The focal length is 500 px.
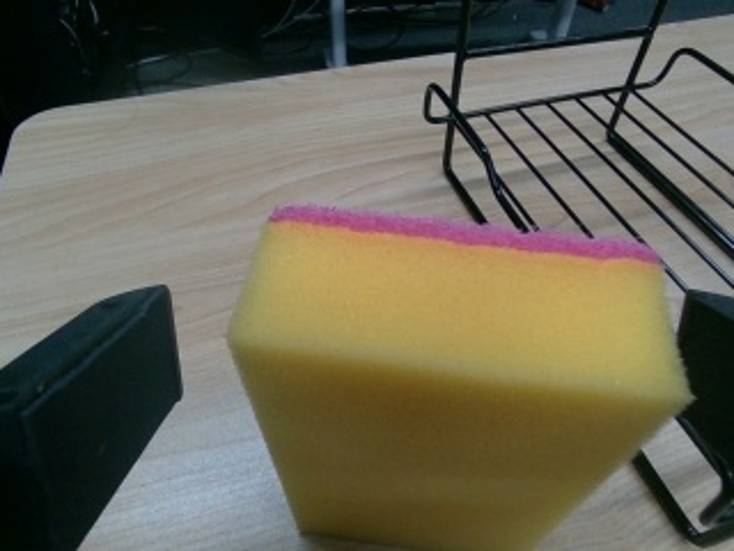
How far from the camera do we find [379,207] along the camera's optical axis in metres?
0.254

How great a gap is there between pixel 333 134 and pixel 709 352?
0.245 meters

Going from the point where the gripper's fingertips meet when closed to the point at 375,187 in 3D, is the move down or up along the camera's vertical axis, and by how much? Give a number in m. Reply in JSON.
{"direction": "up", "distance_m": 0.054}

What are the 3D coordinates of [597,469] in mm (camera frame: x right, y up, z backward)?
(42, -35, -90)

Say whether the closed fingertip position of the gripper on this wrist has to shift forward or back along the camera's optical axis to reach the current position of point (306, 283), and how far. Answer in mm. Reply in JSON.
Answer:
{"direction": "back", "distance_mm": 32}

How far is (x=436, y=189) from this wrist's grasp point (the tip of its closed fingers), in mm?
161

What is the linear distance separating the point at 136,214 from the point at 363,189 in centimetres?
11.5

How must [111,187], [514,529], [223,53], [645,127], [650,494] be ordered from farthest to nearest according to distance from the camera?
[223,53] → [645,127] → [111,187] → [650,494] → [514,529]

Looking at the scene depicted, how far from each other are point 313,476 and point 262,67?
1684 millimetres

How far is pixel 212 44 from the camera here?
1.427m

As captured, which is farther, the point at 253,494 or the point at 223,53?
the point at 223,53

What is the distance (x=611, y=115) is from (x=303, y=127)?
0.192 m

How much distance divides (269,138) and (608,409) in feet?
0.838

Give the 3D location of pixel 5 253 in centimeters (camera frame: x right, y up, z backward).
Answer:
(-16.7, 1.0, -23.1)

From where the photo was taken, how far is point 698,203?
0.257 metres

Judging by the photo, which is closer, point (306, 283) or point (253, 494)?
point (306, 283)

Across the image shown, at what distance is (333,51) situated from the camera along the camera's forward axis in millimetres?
1503

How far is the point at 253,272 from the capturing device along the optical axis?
84 mm

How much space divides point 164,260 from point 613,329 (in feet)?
0.662

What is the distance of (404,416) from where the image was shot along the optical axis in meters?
0.085

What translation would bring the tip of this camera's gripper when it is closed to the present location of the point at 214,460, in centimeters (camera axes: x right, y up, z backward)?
(-6.3, -5.6, -5.8)

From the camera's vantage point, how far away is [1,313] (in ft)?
0.688

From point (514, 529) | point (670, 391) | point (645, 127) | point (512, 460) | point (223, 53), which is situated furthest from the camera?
point (223, 53)

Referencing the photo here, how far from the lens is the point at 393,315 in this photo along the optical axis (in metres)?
0.078

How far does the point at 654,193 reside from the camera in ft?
0.861

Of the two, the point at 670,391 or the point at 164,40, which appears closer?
the point at 670,391

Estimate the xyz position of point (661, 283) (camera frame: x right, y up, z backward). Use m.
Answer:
(0.050, -0.001, -0.083)
